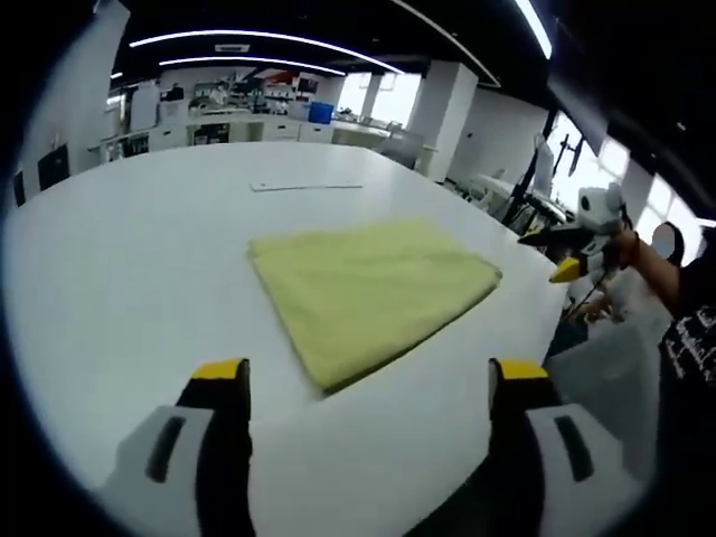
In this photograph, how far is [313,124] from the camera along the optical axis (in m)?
2.12

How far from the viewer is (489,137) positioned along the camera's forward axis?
3.79m

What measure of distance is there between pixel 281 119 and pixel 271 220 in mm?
2402

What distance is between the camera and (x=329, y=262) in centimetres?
31.5

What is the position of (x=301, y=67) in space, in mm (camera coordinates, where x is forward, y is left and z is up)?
(4642, 1817, 5434)

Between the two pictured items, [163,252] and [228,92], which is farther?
[228,92]

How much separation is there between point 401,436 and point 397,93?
19.972 ft

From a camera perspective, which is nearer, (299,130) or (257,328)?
(257,328)

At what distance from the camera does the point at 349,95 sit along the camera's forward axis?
18.236ft

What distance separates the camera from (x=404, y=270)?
0.35m

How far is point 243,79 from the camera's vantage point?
376.4cm

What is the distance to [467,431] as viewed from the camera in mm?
164

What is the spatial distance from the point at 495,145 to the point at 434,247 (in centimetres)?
472.3

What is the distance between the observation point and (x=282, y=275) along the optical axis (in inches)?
10.54

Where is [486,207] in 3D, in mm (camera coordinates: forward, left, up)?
(2346, -1316, 639)

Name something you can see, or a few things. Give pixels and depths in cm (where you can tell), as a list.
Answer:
- yellow garment (370, 294): 28.7 cm
- white table (135, 269)

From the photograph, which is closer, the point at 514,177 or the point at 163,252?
the point at 163,252

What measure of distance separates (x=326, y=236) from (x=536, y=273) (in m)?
0.52
